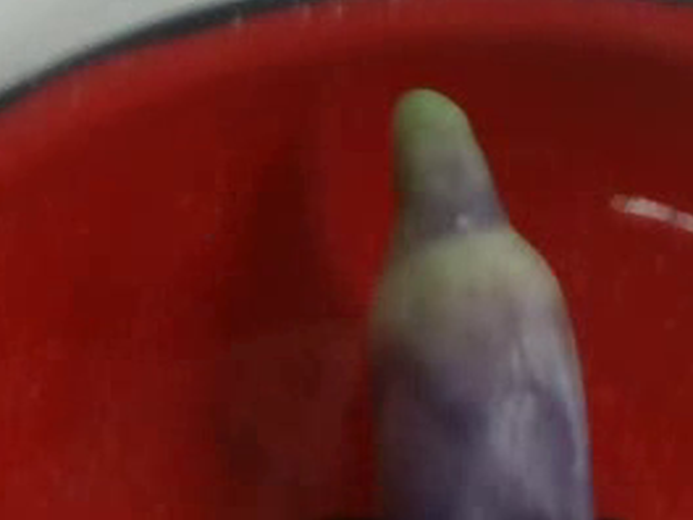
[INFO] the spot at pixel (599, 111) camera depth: 223 millimeters
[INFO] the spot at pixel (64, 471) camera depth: 224 millimeters
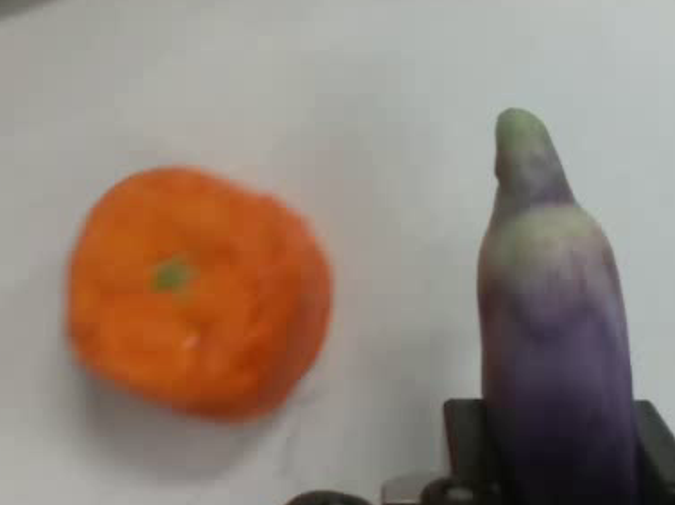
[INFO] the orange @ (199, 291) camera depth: 236 millimeters
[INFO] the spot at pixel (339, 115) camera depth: 284 millimeters
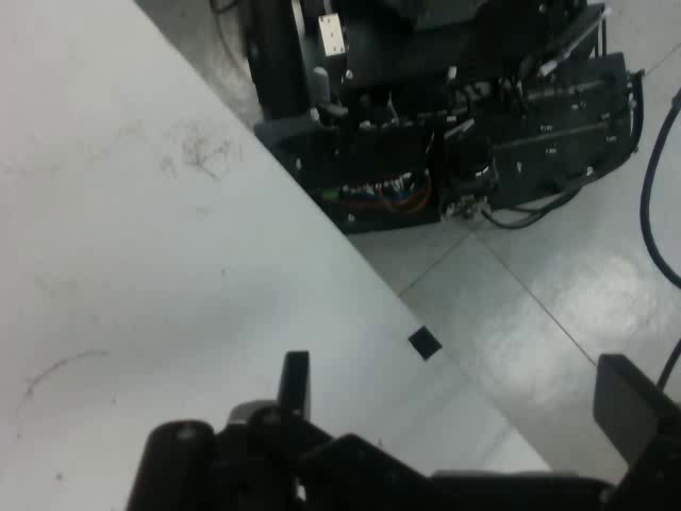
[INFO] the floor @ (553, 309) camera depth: 1346 millimeters
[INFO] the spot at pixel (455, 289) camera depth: 1340 millimeters
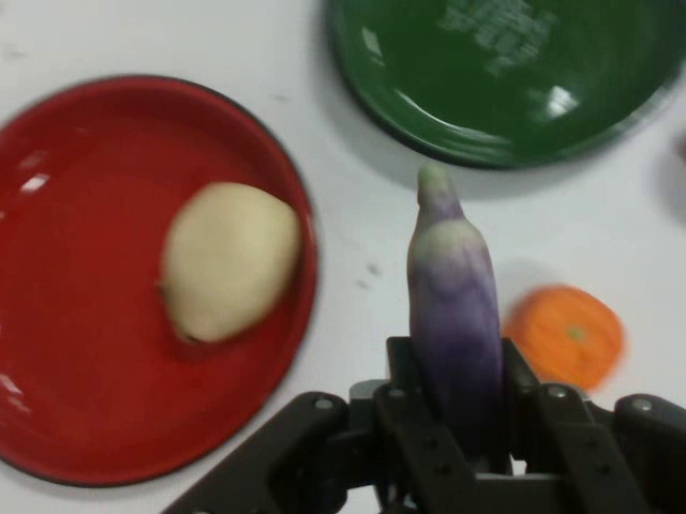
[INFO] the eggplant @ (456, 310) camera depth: 145 millimeters
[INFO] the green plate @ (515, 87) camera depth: 405 millimeters
